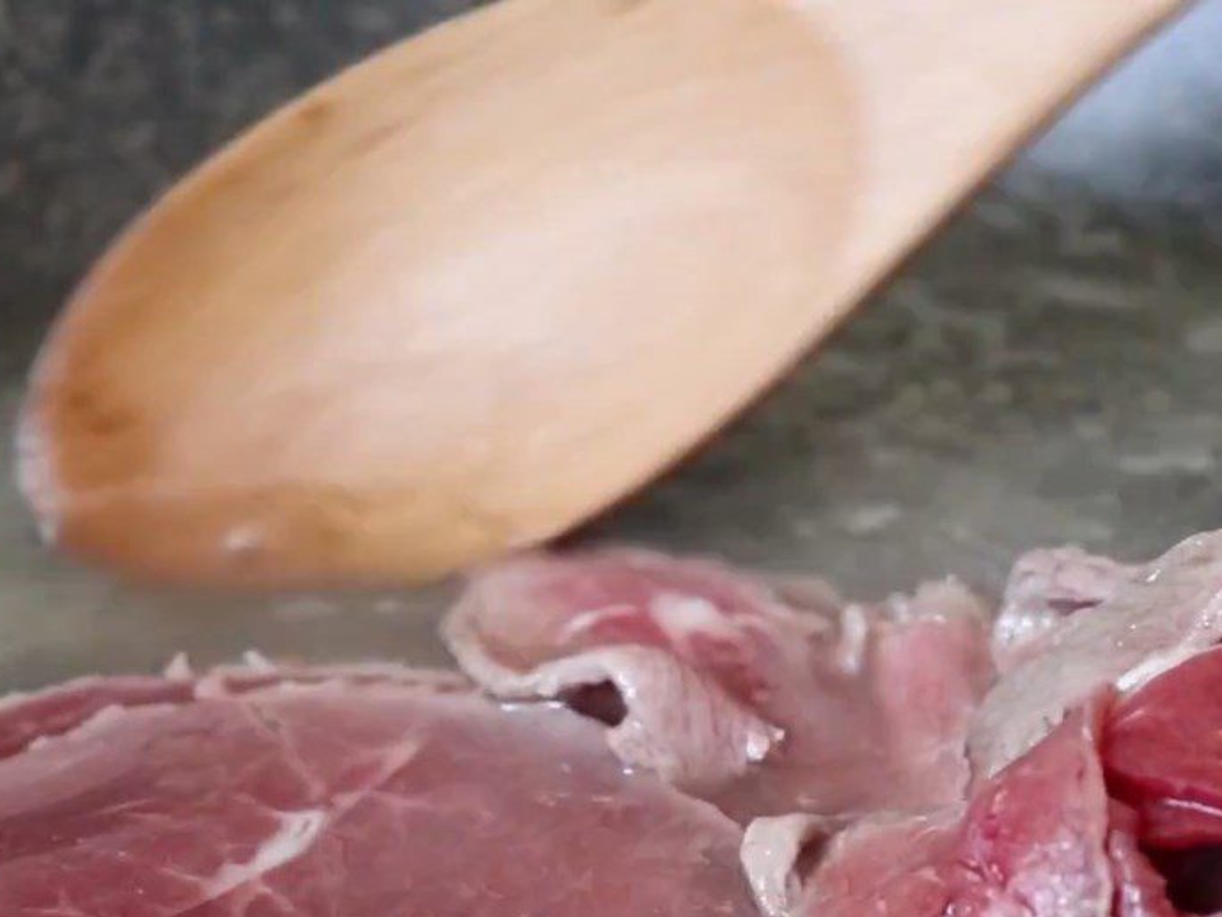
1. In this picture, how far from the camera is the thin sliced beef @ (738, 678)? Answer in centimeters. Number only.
31.2
